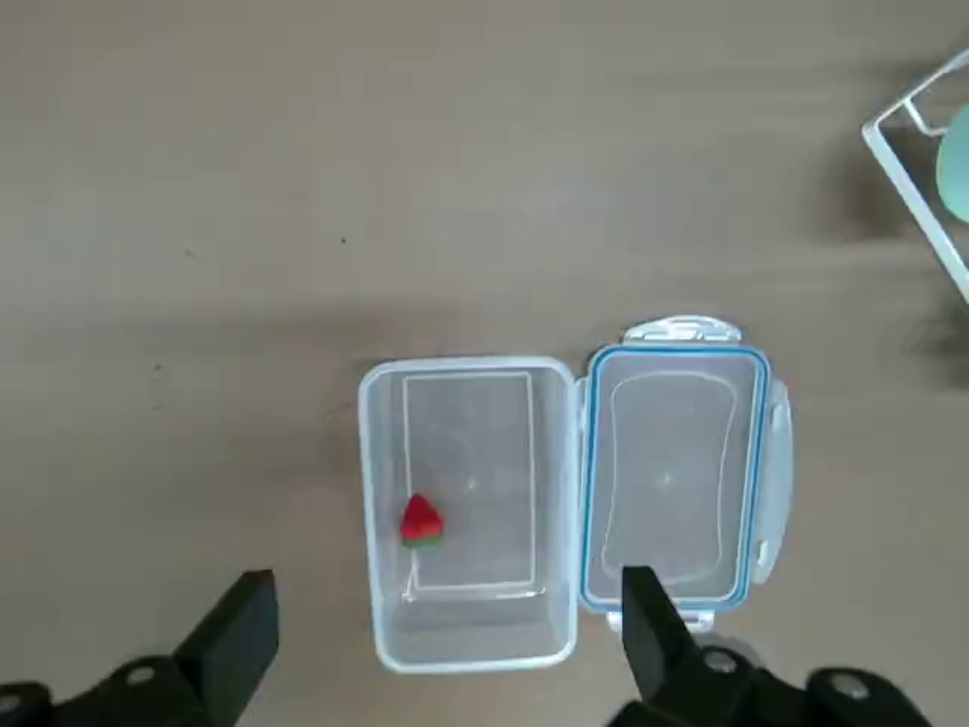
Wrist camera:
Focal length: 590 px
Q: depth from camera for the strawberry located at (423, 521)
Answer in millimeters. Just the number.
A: 412
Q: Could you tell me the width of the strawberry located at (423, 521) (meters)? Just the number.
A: 0.029
